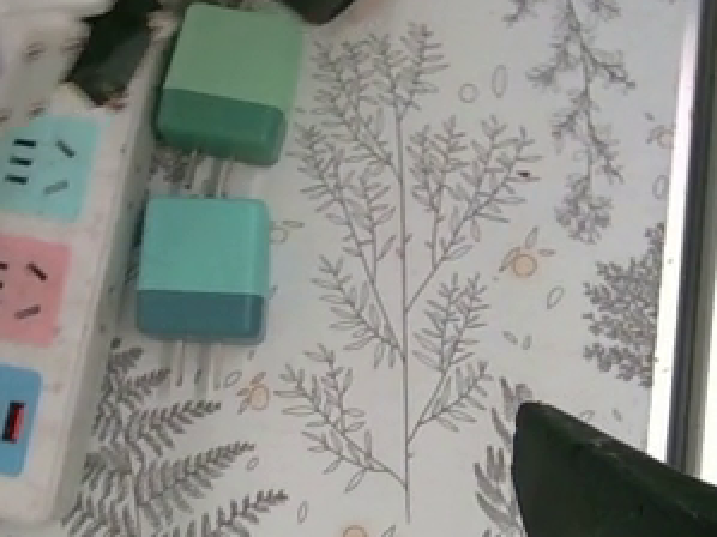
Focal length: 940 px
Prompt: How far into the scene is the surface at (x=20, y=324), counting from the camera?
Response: 0.291 metres

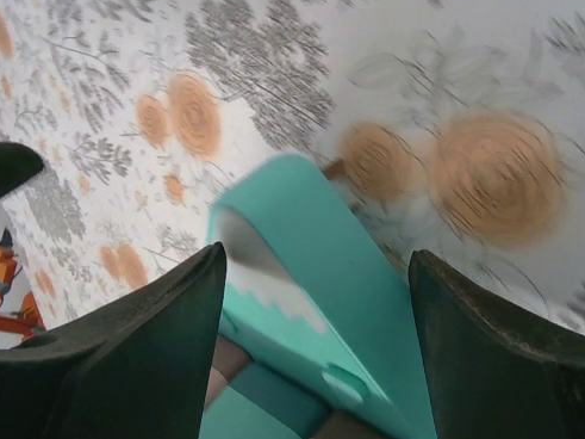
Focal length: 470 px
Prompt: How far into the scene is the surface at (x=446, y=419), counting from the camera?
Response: 0.105 metres

